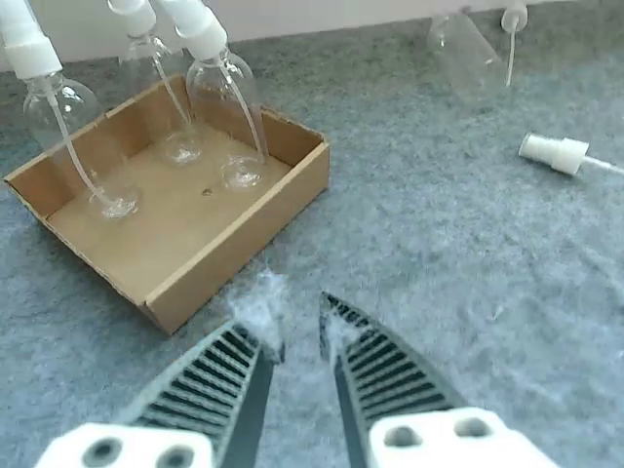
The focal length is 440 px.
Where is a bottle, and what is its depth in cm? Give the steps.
Pixel: (221, 90)
Opposite edges: (189, 98), (253, 79)
Span in the image = sqrt((253 - 189)^2 + (98 - 79)^2) = 67 px
Physical span: about 4.3 cm
Depth = focal length * physical span / span in the image = 440 * 4.3 / 67 = 28.2 cm
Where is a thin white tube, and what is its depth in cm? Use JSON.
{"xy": [53, 101], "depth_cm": 24.5}
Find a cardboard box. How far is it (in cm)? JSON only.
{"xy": [193, 231], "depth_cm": 31.1}
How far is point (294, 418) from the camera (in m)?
0.23
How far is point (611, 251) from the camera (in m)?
0.27
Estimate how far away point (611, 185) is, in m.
0.30
